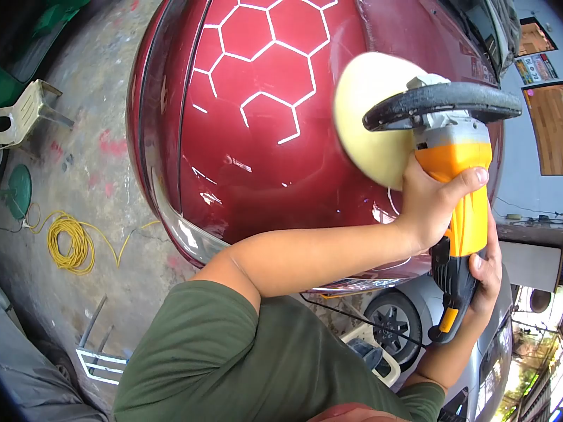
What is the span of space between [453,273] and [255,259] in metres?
0.251

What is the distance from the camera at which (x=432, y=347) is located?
0.274 m

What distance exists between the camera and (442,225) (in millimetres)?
181

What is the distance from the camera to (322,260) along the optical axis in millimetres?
249

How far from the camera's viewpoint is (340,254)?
24.2cm

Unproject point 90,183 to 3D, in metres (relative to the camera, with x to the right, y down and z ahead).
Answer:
(-1.222, -0.182, 0.976)

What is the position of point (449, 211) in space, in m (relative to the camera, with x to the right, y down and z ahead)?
(0.168, 0.000, 0.170)

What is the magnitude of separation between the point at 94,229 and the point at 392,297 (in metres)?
2.324

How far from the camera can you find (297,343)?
0.225 m

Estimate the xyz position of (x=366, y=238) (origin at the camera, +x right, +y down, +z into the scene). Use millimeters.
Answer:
(98, 31, 234)

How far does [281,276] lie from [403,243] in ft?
0.504

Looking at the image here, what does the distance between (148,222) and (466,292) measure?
4.772 feet

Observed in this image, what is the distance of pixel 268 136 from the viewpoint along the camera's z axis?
516 millimetres

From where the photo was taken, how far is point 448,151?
0.165 metres

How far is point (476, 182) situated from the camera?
0.148 m

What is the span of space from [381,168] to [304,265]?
0.177m

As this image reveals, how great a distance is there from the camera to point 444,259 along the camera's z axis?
0.203 meters
